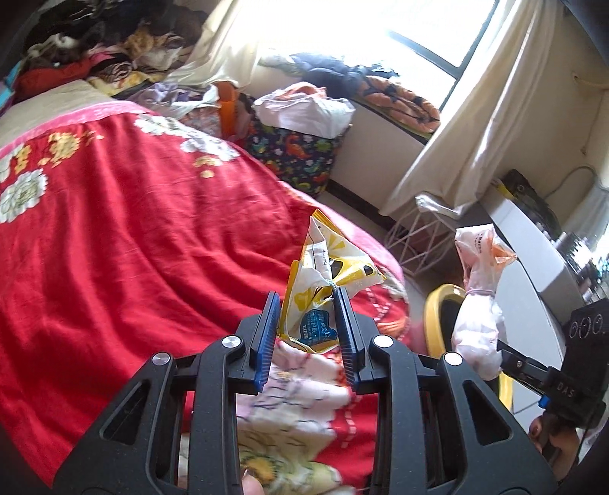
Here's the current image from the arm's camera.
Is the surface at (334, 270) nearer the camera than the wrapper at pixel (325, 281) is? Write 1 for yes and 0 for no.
0
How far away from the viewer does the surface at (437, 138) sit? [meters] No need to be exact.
Close to 1.01 meters.
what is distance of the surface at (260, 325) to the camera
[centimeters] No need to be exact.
It's 9 centimeters away.
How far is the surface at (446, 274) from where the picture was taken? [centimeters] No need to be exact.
Somewhere near 134 centimeters.
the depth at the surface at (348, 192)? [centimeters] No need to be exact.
I'd say 155 centimeters.
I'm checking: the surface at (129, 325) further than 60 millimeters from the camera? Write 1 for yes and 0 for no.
1
